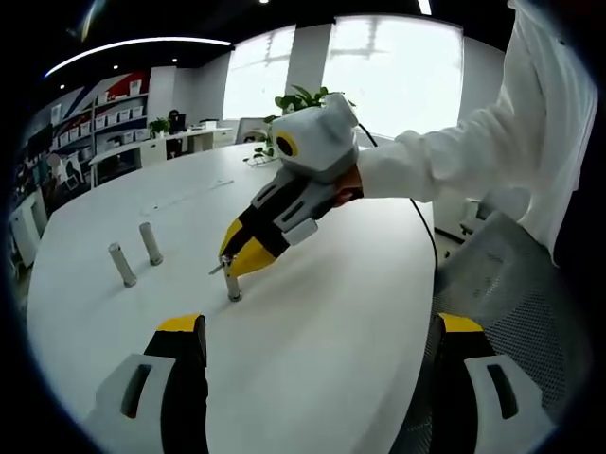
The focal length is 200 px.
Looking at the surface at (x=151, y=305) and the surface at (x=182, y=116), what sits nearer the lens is the surface at (x=151, y=305).
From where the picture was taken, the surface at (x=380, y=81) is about 185.5 cm away.
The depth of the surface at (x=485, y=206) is 142.9 cm.
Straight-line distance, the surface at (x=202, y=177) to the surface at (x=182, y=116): 333.7 cm.
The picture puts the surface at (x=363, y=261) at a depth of 31.7 cm.
